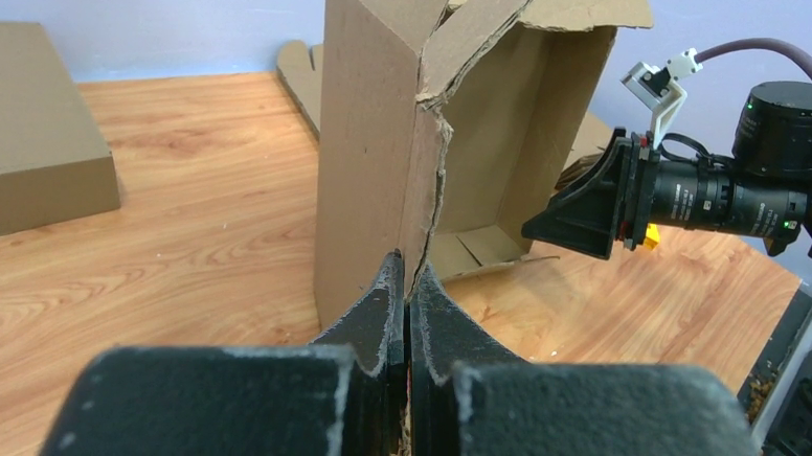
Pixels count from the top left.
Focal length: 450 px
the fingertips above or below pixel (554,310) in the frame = above
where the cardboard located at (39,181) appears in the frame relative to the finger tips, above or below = above
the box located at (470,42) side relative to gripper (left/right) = right
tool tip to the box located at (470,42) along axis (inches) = 0.8
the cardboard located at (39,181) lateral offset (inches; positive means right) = -11.5
